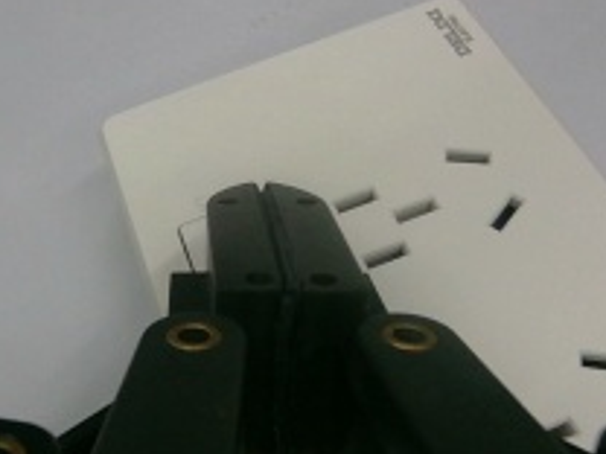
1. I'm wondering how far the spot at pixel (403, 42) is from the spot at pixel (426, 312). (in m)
I get 0.067 metres.
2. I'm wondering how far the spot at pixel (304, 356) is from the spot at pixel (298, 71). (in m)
I get 0.082 metres.
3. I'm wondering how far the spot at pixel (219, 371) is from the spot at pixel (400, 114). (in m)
I get 0.086 metres.
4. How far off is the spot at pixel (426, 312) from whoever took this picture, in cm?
About 11.7 centimetres.
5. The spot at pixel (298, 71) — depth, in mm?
I'd estimate 148 millimetres.
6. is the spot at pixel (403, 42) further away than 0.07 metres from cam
Yes.
